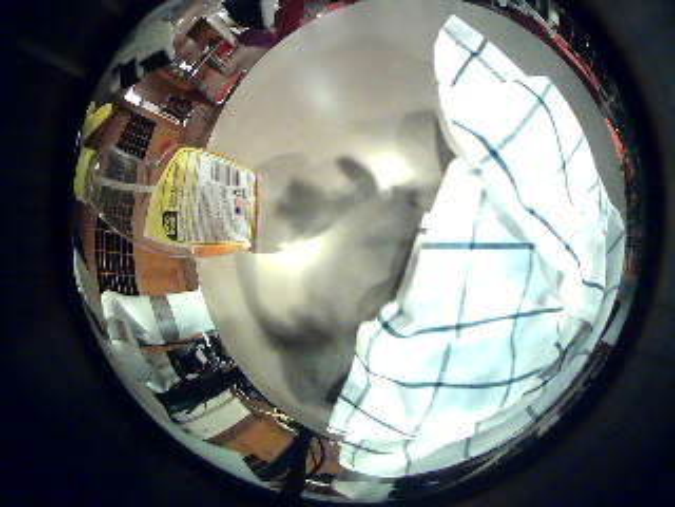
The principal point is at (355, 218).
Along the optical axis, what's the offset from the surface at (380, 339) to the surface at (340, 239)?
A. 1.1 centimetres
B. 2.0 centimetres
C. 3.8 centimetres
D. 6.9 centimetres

C. 3.8 centimetres

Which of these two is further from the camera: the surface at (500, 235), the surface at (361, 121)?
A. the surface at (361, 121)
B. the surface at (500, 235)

A. the surface at (361, 121)

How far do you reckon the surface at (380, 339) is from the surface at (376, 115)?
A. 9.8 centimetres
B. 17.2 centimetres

B. 17.2 centimetres

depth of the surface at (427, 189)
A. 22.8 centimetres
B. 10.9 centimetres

B. 10.9 centimetres

